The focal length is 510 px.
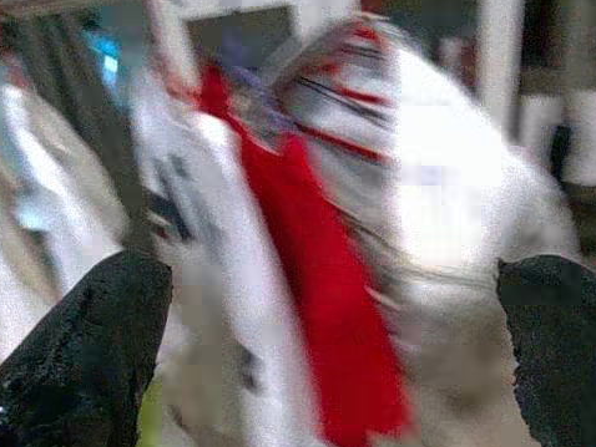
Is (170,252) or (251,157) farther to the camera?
(170,252)

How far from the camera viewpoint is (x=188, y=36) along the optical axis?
1.037 meters

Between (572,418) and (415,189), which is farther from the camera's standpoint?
(415,189)

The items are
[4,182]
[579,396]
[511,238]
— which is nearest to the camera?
[579,396]

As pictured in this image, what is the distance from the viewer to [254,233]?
0.345 m

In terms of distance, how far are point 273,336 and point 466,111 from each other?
8.43 inches

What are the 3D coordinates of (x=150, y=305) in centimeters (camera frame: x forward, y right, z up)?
(8.8, -2.6, -1.5)

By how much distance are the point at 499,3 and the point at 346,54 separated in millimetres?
668

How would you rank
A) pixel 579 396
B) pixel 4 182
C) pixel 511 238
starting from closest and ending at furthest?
pixel 579 396 < pixel 511 238 < pixel 4 182

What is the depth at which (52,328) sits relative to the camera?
6.8 centimetres

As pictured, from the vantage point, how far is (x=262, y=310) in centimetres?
36.7

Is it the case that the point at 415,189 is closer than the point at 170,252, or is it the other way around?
the point at 415,189

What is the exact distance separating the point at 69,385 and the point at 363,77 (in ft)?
1.295

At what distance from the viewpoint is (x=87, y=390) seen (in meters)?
0.065

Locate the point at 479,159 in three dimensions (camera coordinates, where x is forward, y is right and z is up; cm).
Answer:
(33.8, 12.3, 4.3)

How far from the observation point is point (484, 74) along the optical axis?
1.016 meters

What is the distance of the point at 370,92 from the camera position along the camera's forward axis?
41.9 cm

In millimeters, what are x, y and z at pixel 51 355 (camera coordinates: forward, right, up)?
(64, -32, -17)

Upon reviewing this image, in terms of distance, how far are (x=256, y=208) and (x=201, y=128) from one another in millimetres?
68

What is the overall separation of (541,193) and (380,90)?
0.155 meters

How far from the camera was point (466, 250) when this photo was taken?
12.78 inches

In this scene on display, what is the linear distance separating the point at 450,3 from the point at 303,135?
643 millimetres

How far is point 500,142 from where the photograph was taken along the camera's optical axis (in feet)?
1.111
